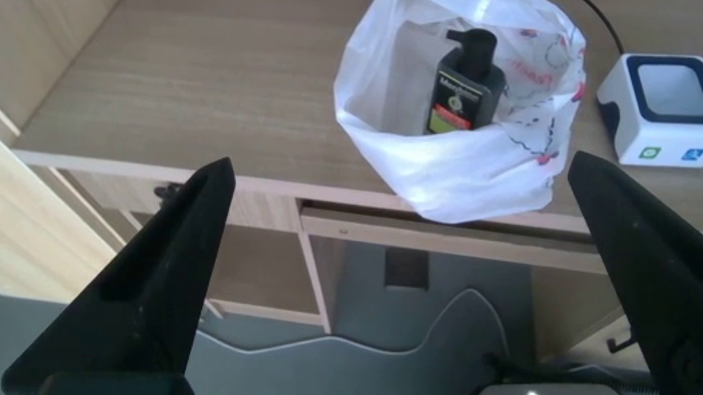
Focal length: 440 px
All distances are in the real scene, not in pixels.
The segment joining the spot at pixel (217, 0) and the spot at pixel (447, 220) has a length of 0.484 m.
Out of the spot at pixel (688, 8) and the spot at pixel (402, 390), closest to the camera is the spot at pixel (688, 8).
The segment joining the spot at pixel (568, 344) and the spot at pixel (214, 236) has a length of 0.917 m.
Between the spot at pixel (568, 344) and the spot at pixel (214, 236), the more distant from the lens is the spot at pixel (568, 344).
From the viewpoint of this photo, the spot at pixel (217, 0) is 0.651 m away.
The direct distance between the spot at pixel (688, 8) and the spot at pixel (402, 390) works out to 0.901 m.
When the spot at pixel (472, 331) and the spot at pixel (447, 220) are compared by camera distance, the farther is the spot at pixel (472, 331).
